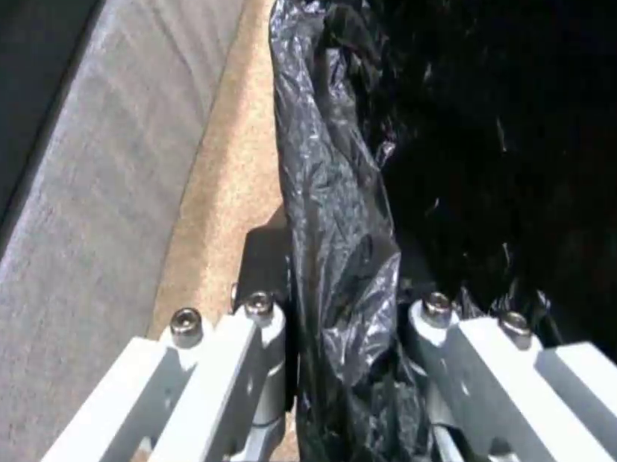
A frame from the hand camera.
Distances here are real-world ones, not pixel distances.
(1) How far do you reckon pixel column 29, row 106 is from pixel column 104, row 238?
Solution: Roughly 104 mm in a straight line.
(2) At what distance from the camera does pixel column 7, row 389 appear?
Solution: Depth: 240 mm.
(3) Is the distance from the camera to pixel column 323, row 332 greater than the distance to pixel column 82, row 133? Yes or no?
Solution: no
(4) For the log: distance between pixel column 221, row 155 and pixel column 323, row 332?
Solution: Straight line: 397 mm.
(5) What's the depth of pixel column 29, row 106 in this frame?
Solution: 242 mm.
